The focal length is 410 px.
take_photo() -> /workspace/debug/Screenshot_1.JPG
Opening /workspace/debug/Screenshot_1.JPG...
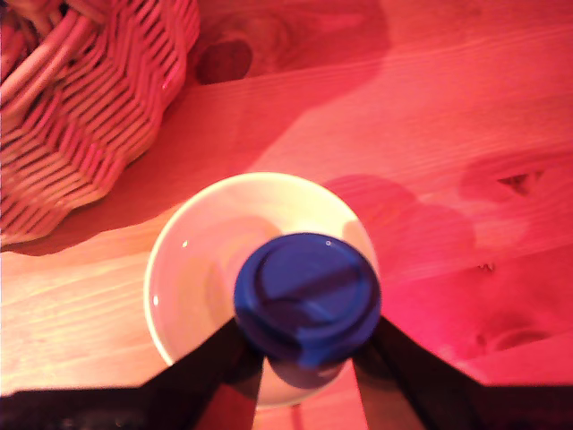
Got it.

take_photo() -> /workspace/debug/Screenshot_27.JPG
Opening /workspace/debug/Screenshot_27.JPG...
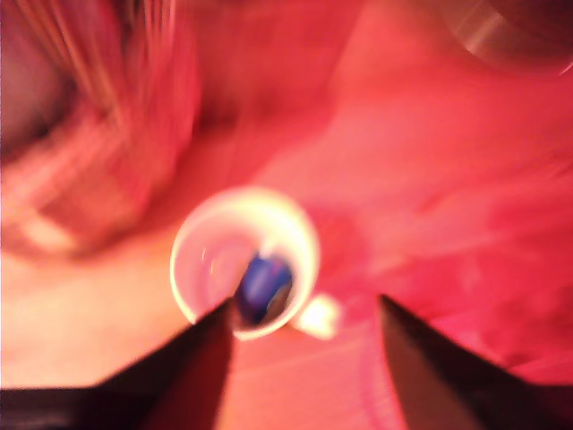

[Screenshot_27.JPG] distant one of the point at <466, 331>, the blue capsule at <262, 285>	the point at <466, 331>
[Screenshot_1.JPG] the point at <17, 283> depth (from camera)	21.1 centimetres
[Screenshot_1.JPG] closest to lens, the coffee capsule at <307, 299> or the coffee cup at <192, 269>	the coffee capsule
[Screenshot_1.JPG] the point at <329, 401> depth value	20.8 centimetres
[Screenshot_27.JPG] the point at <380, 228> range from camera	31.8 centimetres
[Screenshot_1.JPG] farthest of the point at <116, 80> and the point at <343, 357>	the point at <116, 80>
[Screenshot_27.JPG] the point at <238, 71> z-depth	34.6 centimetres
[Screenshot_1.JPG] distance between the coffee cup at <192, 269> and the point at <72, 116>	7.1 centimetres
